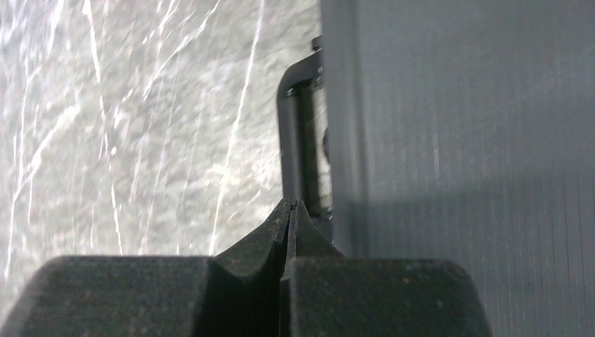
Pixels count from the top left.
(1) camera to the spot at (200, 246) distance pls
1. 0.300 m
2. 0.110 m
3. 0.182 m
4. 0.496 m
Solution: 1.
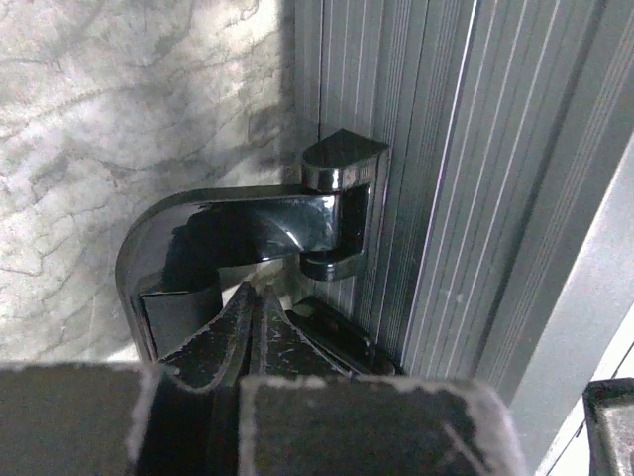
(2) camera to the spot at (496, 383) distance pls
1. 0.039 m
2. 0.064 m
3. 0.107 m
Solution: 3.
